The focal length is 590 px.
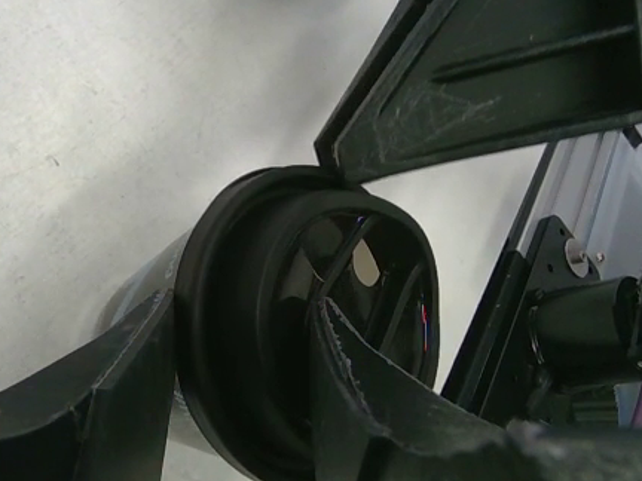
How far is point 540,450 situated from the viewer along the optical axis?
1.32 inches

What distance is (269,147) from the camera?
298 millimetres

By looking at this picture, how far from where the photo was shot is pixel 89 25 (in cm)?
25.0

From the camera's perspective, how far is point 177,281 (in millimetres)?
139

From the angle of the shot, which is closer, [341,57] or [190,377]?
[190,377]

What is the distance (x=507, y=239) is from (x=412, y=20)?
26.0 centimetres

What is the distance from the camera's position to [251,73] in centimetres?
30.4

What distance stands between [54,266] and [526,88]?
0.563ft

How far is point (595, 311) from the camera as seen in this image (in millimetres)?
347

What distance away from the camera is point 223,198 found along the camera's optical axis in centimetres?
14.5

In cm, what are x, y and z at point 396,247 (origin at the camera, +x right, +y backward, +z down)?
(2.1, -16.8, 0.2)

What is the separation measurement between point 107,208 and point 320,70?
161 mm

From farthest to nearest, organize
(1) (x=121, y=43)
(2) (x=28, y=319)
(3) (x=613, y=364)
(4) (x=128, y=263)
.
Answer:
(3) (x=613, y=364)
(1) (x=121, y=43)
(4) (x=128, y=263)
(2) (x=28, y=319)

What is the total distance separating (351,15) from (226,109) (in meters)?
0.132

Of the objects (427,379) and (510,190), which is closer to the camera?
(427,379)

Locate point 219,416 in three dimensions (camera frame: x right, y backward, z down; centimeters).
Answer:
(-2.4, -13.5, 4.1)

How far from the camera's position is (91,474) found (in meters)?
0.073

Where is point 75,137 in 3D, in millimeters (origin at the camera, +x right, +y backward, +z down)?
(-101, -232, -43)

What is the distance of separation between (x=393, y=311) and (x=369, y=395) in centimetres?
7.9

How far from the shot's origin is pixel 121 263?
0.230 meters

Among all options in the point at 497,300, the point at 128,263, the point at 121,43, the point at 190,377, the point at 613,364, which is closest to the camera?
the point at 190,377

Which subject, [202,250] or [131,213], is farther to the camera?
[131,213]
